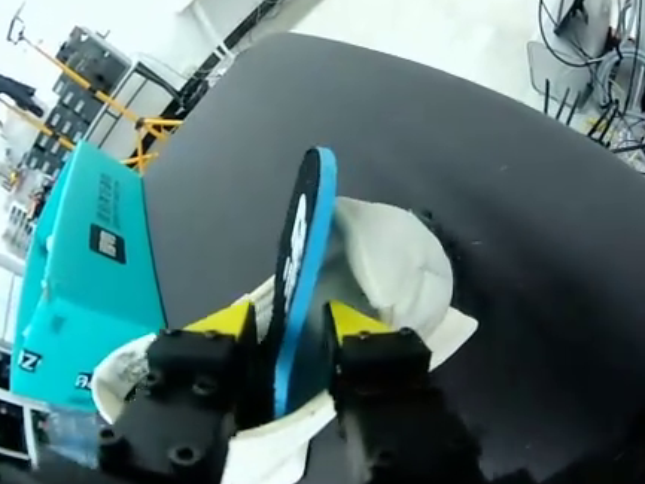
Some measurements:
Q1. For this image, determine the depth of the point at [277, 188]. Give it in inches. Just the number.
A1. 12.5

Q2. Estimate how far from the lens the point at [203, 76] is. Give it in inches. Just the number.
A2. 102.8

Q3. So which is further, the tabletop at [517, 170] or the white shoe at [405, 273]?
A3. tabletop

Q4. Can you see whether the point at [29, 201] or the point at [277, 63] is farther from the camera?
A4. point at [29, 201]

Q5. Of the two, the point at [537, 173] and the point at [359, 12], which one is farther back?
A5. point at [359, 12]

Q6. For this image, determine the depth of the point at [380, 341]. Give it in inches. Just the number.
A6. 3.4

